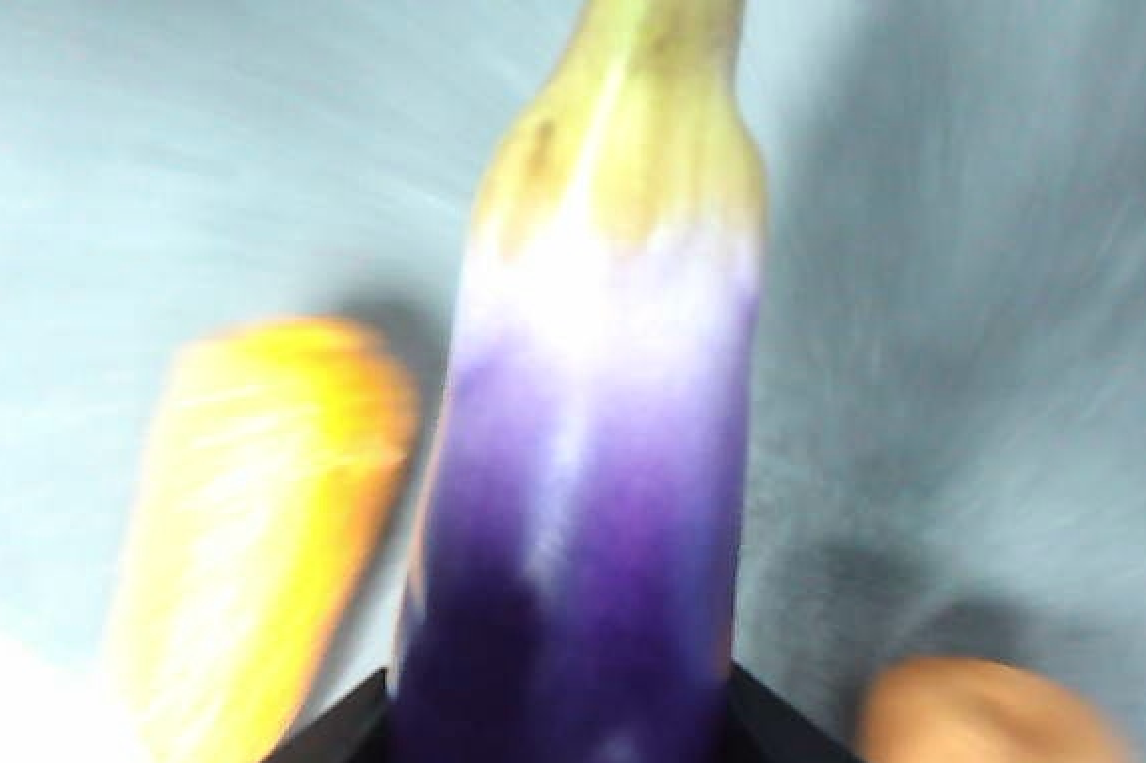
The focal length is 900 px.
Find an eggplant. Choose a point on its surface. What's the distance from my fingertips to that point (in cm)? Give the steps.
Where the fingertips would meet: at (558, 694), depth ≈ 12.3 cm
Eggplant: at (563, 635), depth ≈ 9.7 cm
Ahead = object depth - fingertip depth = 9.7 - 12.3 = -2.6 cm
Right of the fingertips ≈ 0.0 cm
Down from the fingertips ≈ -1.3 cm
Straight-line distance = √(ahead² + right² + down²) = √((-2.6)² + 0.0² + (-1.3)²) = 2.9 cm
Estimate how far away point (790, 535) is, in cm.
20.6
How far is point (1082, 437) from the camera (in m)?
0.189
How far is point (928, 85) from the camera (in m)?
0.182
